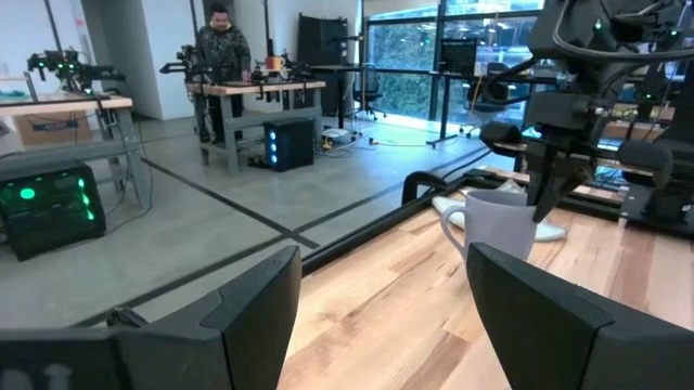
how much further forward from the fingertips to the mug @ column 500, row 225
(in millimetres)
Around 270 mm.
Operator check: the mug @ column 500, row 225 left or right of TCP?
Right.
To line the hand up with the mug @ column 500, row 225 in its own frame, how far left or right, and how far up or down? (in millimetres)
Right 160 mm, down 111 mm.
